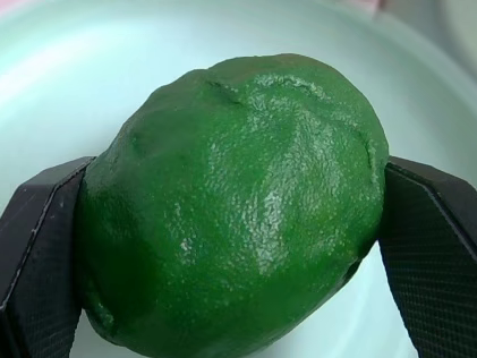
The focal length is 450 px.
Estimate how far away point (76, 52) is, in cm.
17.3
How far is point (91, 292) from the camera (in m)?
0.079
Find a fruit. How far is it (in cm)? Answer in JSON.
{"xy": [229, 207], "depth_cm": 7.0}
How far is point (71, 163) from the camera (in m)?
0.095
